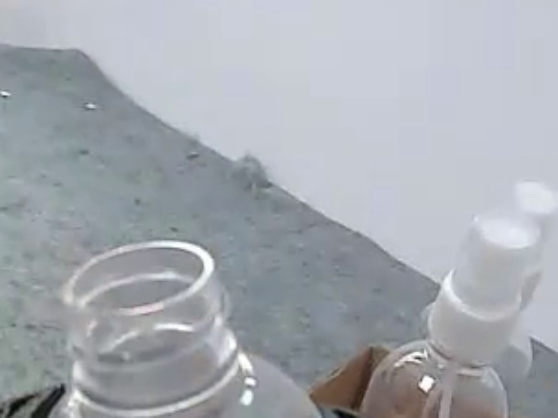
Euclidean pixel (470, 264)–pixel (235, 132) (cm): 43.9
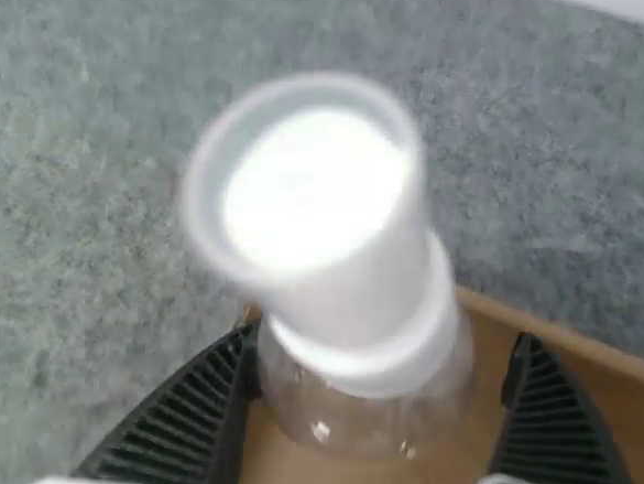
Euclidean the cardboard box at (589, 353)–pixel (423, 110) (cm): 15.6
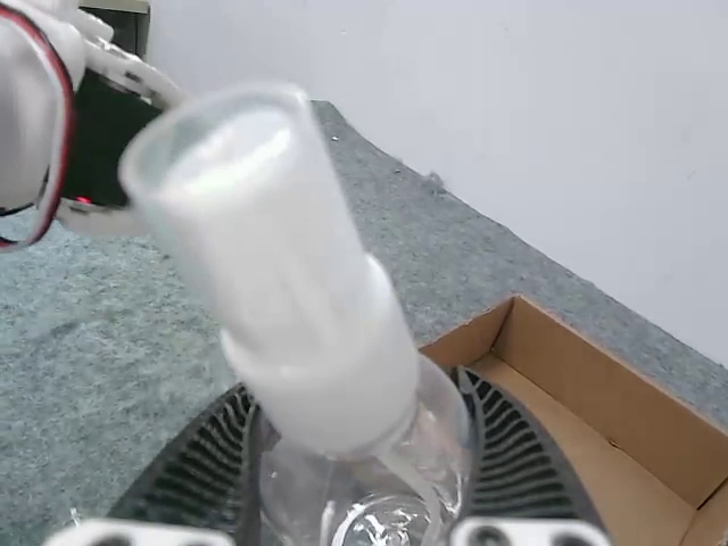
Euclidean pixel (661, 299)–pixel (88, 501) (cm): 46.9
